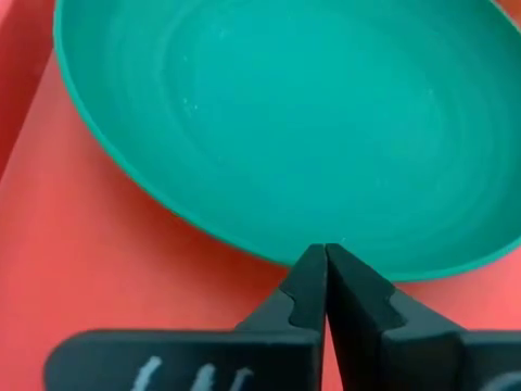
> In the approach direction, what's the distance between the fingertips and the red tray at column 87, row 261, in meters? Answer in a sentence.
The approach depth from the fingertips to the red tray at column 87, row 261 is about 0.018 meters.
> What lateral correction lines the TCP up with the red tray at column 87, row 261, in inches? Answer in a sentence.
The left/right displacement of the red tray at column 87, row 261 relative to the tool tip is 3.4 inches to the left.
